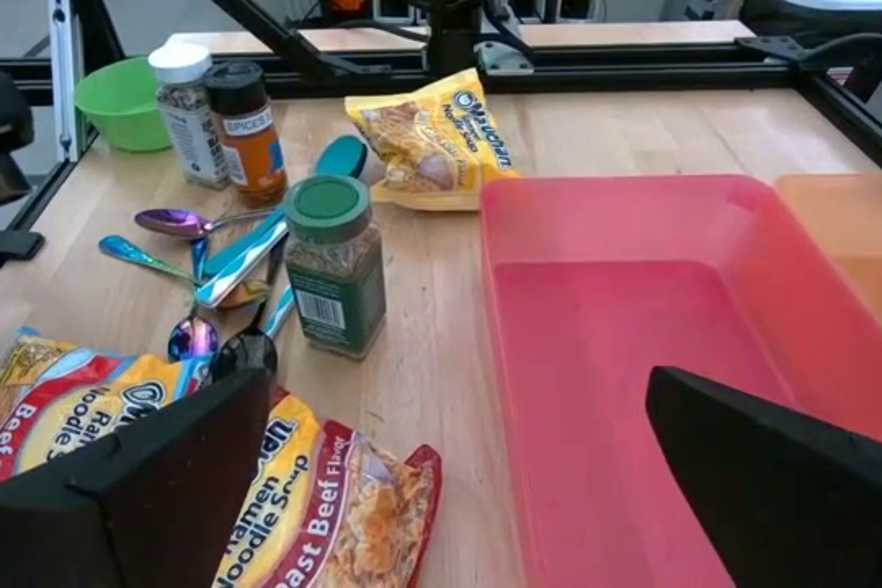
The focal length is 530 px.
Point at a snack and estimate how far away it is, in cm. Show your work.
Location: (427, 129)
Edges: (383, 161), (495, 129)
Span in pixels = sqrt((495 - 383)**2 + (161 - 129)**2) = 116 px
Actual span ~ 9.4 cm
Depth = focal length * actual span / span in pixels = 530 * 9.4 / 116 = 42.9 cm
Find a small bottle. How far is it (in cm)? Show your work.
Location: (180, 62)
Edges: (177, 42), (198, 183)
Span in pixels = sqrt((198 - 177)**2 + (183 - 42)**2) = 143 px
Actual span ~ 11.0 cm
Depth = focal length * actual span / span in pixels = 530 * 11.0 / 143 = 40.8 cm
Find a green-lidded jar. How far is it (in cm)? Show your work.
Location: (332, 258)
Edges: (287, 271), (382, 264)
Span in pixels = sqrt((382 - 287)**2 + (271 - 264)**2) = 95 px
Actual span ~ 5.2 cm
Depth = focal length * actual span / span in pixels = 530 * 5.2 / 95 = 29.0 cm
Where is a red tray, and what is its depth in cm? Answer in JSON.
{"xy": [652, 271], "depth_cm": 37.7}
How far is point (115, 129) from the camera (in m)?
0.48
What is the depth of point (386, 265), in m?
0.39
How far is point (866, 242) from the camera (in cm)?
37.4
